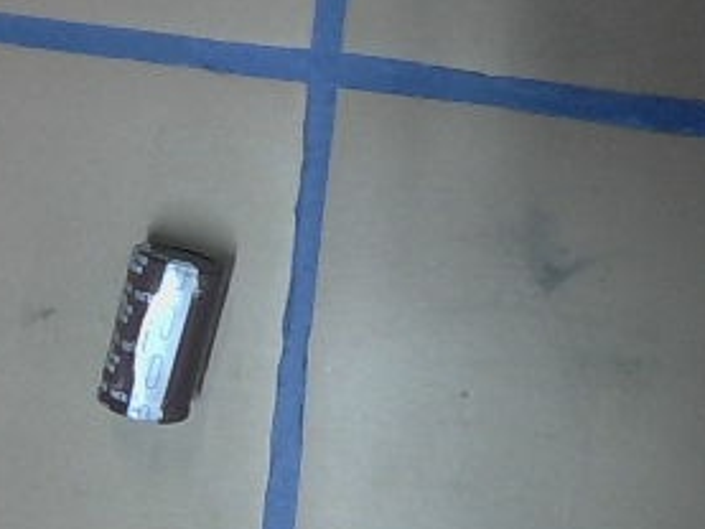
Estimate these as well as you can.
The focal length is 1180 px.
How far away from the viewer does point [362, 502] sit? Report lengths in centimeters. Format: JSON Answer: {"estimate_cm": 39.1}
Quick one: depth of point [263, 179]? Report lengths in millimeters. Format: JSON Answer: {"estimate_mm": 379}
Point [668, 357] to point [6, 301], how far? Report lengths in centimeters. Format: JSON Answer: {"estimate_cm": 21.8}
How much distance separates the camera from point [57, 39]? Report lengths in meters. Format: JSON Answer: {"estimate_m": 0.380}
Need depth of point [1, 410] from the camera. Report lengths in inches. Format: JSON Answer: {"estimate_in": 15.7}
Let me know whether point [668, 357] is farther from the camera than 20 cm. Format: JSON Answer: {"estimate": true}
